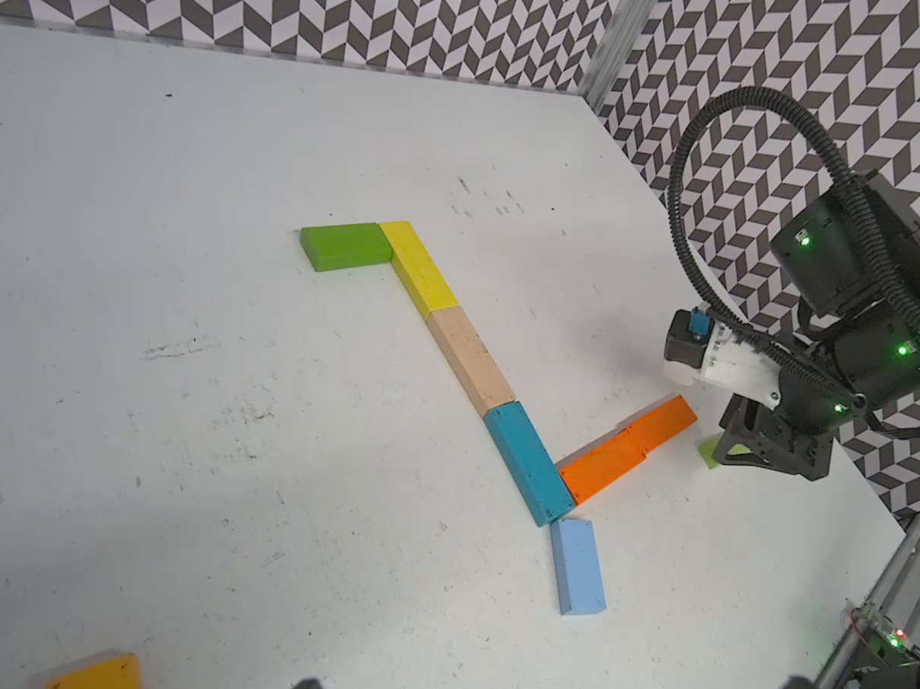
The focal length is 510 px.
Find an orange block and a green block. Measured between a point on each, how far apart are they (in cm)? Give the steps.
Orange block: at (596, 470), depth ≈ 41.2 cm
Green block: at (336, 245), depth ≈ 39.6 cm
Offset in the image plane ≈ 26.2 cm
Depth offset = 41.2 - 39.6 = 1.6 cm
Distance = sqrt(offset in the image plane^2 + depth offset^2) = sqrt(26.2^2 + 1.6^2) = 26.2 cm
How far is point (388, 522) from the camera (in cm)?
32.2
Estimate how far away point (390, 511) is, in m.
0.327
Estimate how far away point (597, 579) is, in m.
0.362
